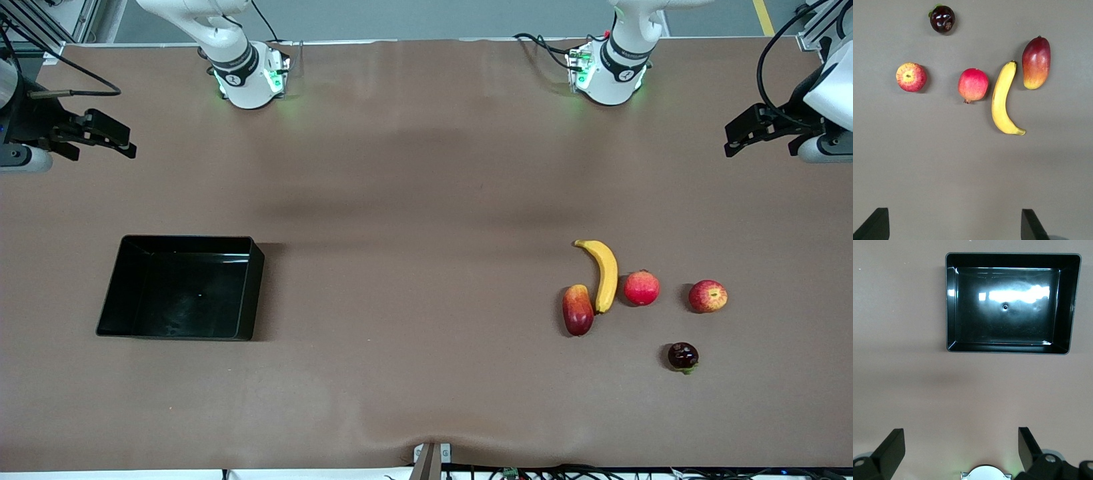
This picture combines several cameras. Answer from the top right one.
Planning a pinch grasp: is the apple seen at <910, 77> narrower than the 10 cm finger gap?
Yes.
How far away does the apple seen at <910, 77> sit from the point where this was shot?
The camera is 54.2 cm from the apple seen at <910, 77>.
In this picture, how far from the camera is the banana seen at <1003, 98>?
The camera is 56.8 cm from the banana seen at <1003, 98>.
